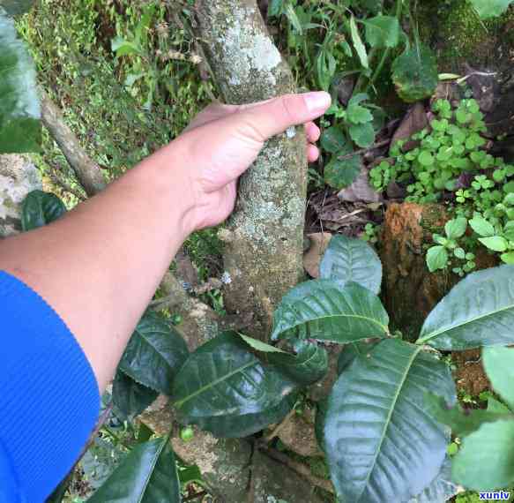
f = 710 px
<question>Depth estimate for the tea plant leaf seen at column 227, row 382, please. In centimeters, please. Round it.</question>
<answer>The tea plant leaf seen at column 227, row 382 sits 61 cm from the camera.</answer>
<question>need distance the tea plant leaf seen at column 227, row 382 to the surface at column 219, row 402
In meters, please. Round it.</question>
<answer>As the crow flies, the tea plant leaf seen at column 227, row 382 to the surface at column 219, row 402 is 0.02 m.</answer>
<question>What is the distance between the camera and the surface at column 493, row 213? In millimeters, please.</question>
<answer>Measured from the camera, the surface at column 493, row 213 is 884 mm away.</answer>
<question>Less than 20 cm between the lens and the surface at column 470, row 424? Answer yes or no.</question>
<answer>No.</answer>
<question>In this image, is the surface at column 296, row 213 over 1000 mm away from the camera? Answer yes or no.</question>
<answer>No.</answer>
